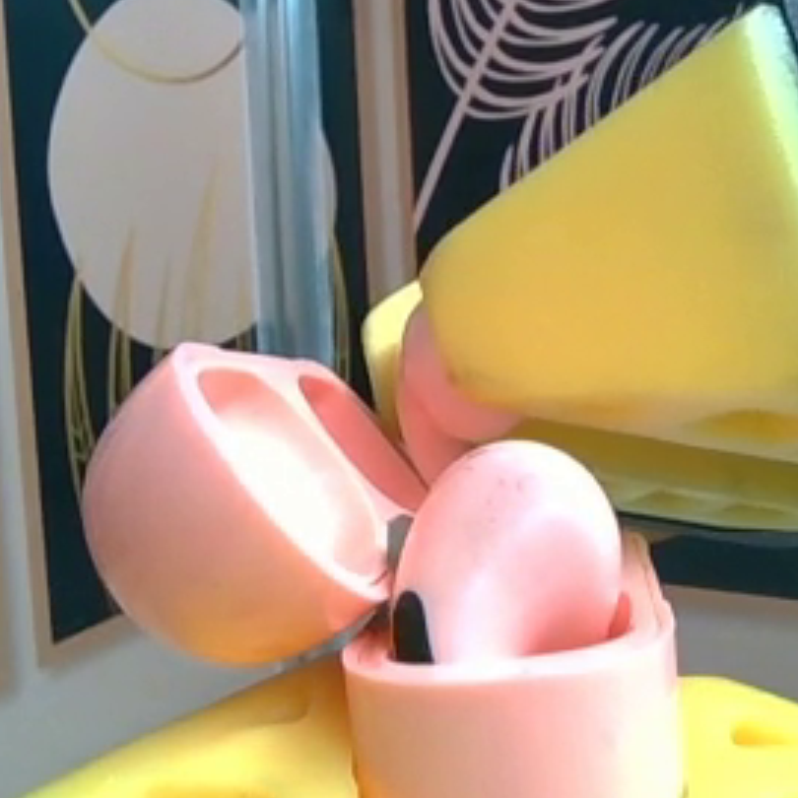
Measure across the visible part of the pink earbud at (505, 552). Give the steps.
True size: about 1.4 cm
Opposite edges: (403, 552), (622, 552)
Size in pixels = 622 - 403 = 219 px
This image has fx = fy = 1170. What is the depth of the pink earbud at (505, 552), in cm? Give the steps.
Depth = focal length * true size / size in pixels = 1170 * 1.4 / 219 = 7.5 cm
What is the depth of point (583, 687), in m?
0.065
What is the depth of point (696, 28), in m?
0.740
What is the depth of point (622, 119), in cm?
9.9
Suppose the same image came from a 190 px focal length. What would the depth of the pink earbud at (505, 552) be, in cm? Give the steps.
Depth = focal length * true size / size in pixels = 190 * 1.4 / 219 = 1.2 cm
